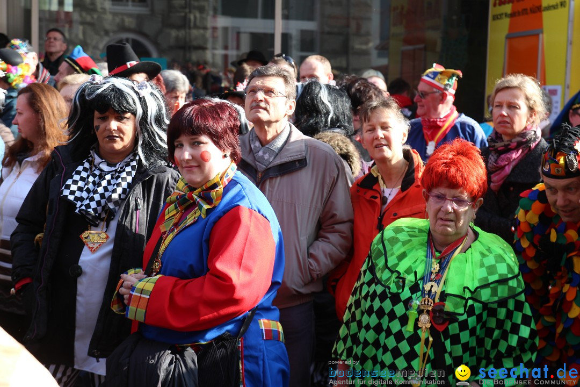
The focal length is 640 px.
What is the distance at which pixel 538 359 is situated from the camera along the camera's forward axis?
306 cm

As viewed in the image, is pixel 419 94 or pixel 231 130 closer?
pixel 231 130

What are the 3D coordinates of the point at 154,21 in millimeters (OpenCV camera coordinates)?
(-2115, -2684, 9953)

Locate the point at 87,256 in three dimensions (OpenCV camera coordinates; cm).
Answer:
(-99, 30, 311)

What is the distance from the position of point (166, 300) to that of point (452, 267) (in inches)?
46.4

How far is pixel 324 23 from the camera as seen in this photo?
1016cm

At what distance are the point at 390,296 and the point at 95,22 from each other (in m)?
8.36

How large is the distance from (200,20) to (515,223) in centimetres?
770

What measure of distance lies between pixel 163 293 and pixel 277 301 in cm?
113

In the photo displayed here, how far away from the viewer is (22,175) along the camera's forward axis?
4.07m

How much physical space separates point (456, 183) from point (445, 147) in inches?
8.5

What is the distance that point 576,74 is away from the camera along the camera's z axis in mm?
8203

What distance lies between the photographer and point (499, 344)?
2.58 metres

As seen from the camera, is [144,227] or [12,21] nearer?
[144,227]

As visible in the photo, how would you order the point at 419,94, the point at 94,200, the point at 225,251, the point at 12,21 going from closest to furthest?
the point at 225,251, the point at 94,200, the point at 419,94, the point at 12,21

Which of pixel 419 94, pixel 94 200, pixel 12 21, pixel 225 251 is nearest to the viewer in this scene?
pixel 225 251

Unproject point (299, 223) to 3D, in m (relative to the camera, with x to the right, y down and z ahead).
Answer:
(0.05, 0.17, 3.56)

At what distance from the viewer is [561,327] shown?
2967 millimetres

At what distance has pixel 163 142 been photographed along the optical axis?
3291 millimetres

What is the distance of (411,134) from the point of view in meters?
5.48

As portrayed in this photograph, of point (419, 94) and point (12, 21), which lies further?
point (12, 21)

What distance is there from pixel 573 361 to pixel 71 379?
2.45 meters

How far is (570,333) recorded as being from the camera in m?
2.93
